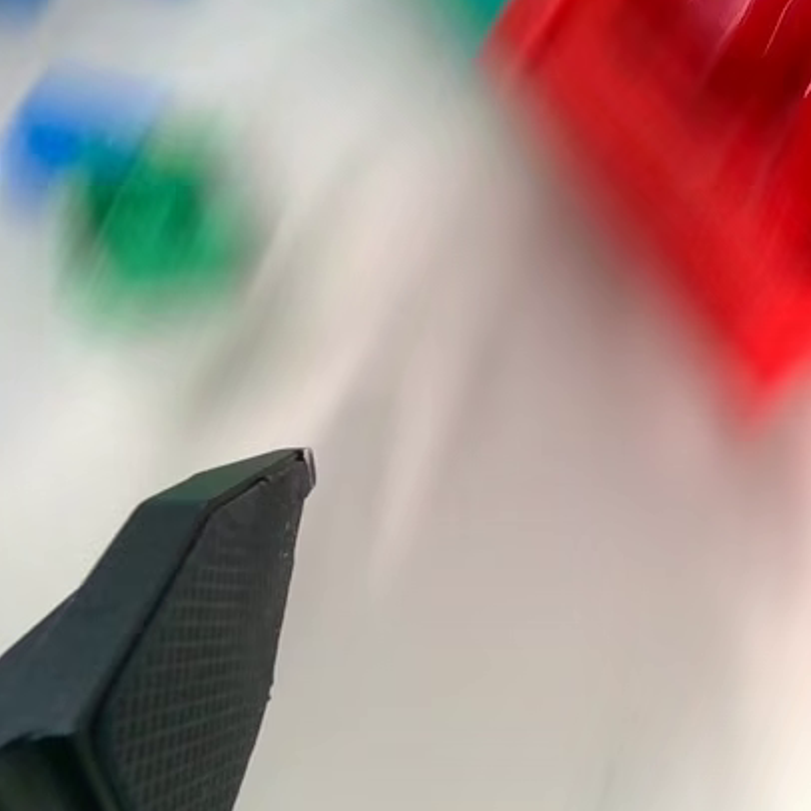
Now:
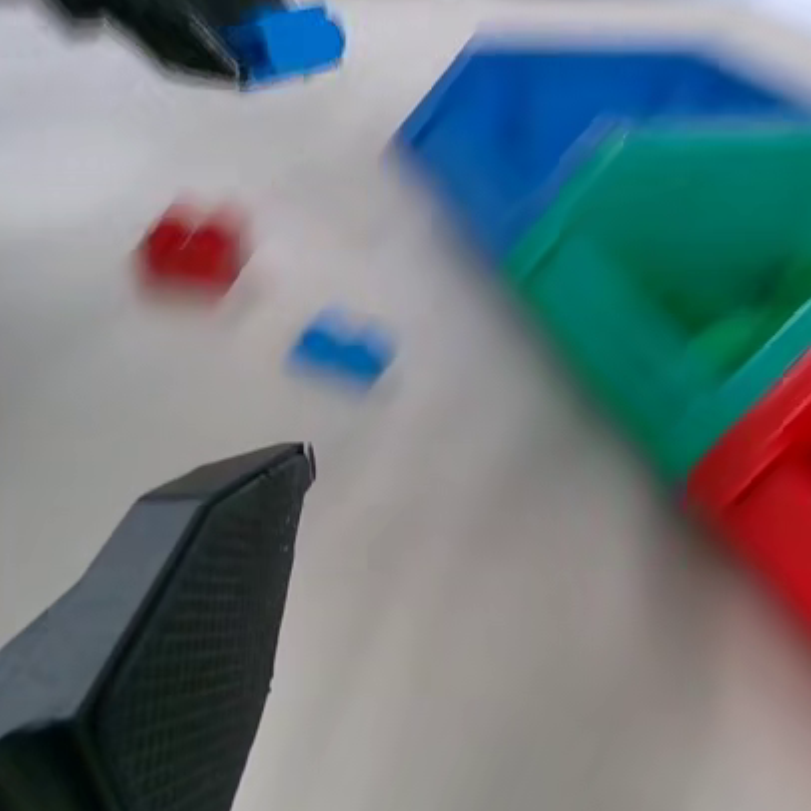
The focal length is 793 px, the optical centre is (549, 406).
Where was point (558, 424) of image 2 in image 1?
[402, 39]
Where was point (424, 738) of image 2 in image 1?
[209, 326]
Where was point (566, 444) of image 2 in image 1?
[406, 59]
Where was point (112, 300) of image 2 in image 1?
out of view
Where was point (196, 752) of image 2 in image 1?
on the gripper
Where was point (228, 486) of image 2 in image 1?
on the gripper
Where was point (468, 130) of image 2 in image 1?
out of view
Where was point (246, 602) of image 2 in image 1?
on the gripper
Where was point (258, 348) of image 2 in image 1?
out of view
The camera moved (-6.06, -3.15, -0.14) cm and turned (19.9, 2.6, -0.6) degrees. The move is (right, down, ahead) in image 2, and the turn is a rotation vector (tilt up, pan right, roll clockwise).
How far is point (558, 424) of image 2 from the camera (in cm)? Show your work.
Same point in image 1: (402, 39)
Lens distortion: small
Corrected for the turn = (402, 39) rotated by (-19.9, -2.6, 0.6) degrees = (381, 334)
Disparity in x = 381 - 558 = -177 px
Pixels from centre = 381 - 549 = -168 px
Depth = (focal length * move right - pixels from centre * move ahead) / disparity = (793 * (-6.06) - (-168) * (-0.14)) / (-177) = (-4805.58 - 23.52) / (-177) = -4829.1 / (-177) = 27.3 cm
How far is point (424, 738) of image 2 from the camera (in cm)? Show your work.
Same point in image 1: (209, 326)
Lens distortion: small
Corrected for the turn = (209, 326) rotated by (-19.9, -2.6, 0.6) degrees = (155, 603)
Disparity in x = 155 - 424 = -269 px
Pixels from centre = 155 - 549 = -394 px
Depth = (focal length * move right - pixels from centre * move ahead) / disparity = (793 * (-6.06) - (-394) * (-0.14)) / (-269) = (-4805.58 - 55.16) / (-269) = -4860.74 / (-269) = 18.1 cm
